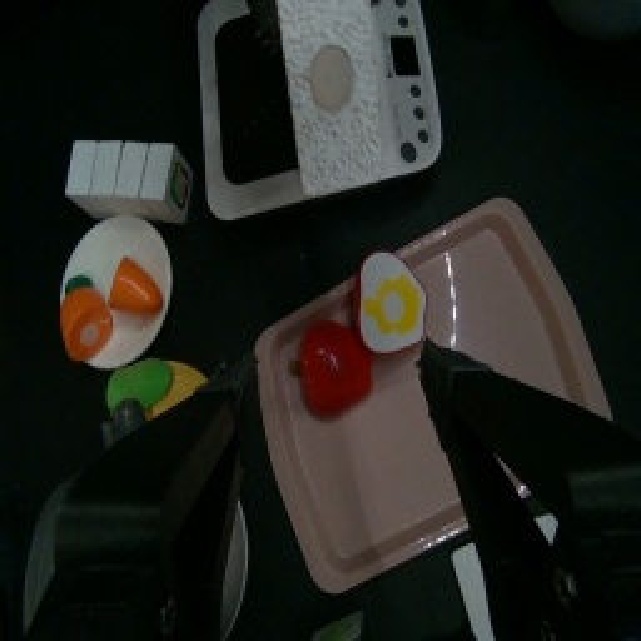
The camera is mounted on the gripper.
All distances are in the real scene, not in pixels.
the spot at pixel x=291, y=349 to the spot at pixel x=326, y=381 straight line: 4 cm
camera-to-spot at pixel x=404, y=334 distance: 27 cm
camera depth of the spot at pixel x=291, y=349: 29 cm
the spot at pixel x=326, y=381 camera distance: 27 cm
